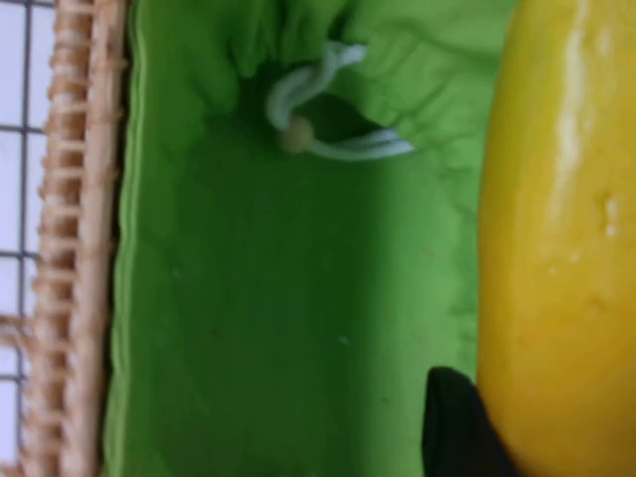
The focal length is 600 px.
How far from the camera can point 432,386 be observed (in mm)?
108

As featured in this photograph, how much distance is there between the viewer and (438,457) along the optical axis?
84mm

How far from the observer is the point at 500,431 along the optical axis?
0.298ft
